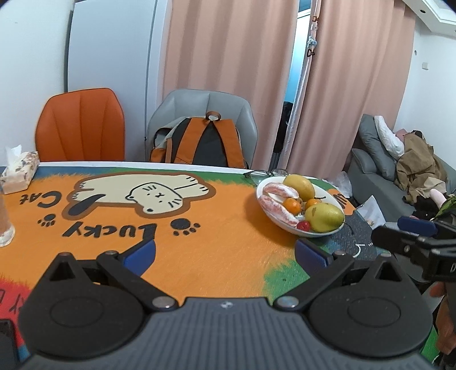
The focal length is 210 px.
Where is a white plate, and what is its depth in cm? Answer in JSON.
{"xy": [320, 193], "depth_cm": 48.7}
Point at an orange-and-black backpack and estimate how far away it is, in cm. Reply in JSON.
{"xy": [209, 140], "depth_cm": 80.5}
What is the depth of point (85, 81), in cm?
82.8
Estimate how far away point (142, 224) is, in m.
0.361
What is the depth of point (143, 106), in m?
0.994
